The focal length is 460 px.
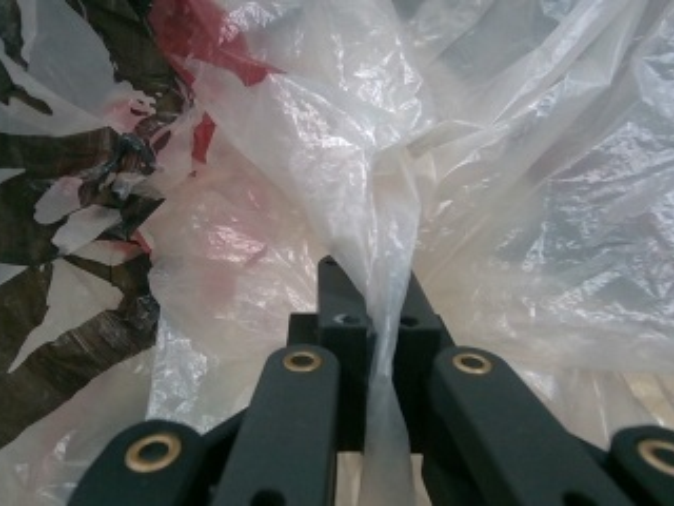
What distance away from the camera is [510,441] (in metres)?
0.056

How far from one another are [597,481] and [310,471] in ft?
0.102

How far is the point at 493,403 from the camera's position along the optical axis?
0.209ft

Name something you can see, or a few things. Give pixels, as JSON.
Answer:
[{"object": "crinkled plastic bag", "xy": [542, 190]}]

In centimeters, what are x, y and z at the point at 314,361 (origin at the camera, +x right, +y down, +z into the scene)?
(-0.4, 1.8, 7.4)

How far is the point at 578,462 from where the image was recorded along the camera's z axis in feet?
0.174

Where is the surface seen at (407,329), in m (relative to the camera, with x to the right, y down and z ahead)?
(0.012, 0.013, 0.079)

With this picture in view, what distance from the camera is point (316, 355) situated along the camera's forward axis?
7.3 cm

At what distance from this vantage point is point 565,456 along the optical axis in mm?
54

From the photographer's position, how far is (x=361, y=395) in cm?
8.1

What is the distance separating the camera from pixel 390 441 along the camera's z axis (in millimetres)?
80

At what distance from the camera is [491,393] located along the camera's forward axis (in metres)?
0.066
